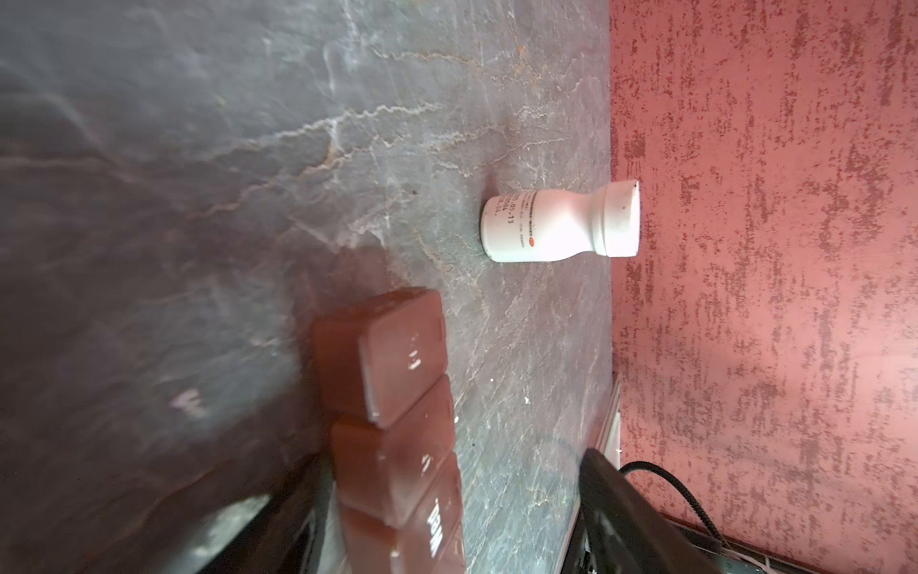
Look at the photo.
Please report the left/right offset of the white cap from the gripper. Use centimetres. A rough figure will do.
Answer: 7 centimeters to the right.
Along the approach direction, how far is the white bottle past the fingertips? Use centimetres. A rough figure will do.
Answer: About 9 centimeters.
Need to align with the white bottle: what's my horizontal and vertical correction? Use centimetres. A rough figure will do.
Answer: 5 centimeters to the right; 4 centimeters up.
